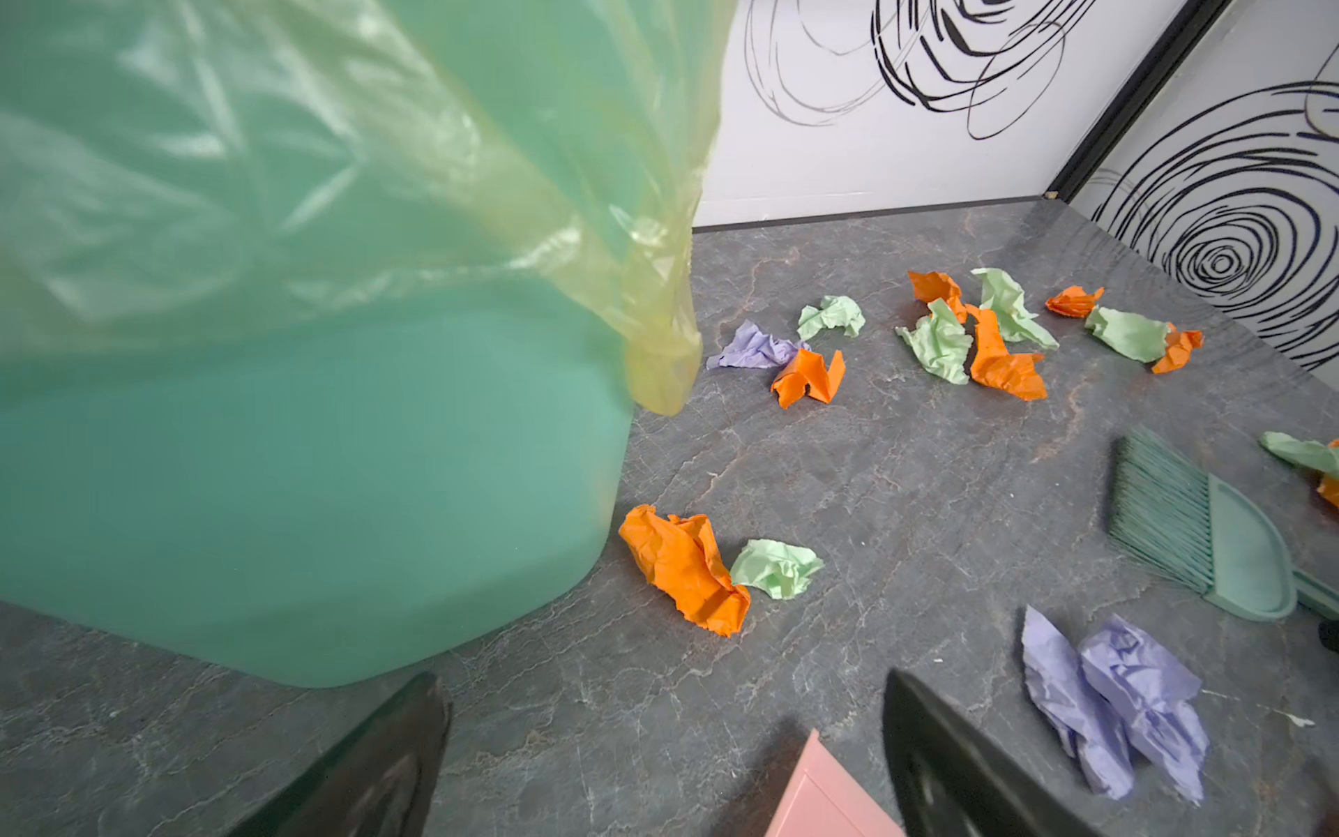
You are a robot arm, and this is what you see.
Question: Turn the picture a quarter turn counterclockwise: would the pink dustpan seen at (825, 806) be below or above the lavender scrap seen at (1137, 675)?
Answer: below

Question: Placing a thin print of this photo face down on a lightbox and looking down through the paper, which side would the lavender scrap seen at (1137, 675) appear on: right or left?
Answer: left

Question: If this photo were rotated 180 degrees, which side would the green brush seen at (1188, 524) be on, right or left?
Answer: left

Question: Suppose a depth-based mist overlay is applied to the picture. Which of the pink dustpan seen at (825, 806) or the green brush seen at (1188, 524) would be hidden less by the mist?
Answer: the pink dustpan

Question: If you covered the left half of this photo with your hand, would most of the green brush seen at (1188, 524) still be visible?
Answer: yes

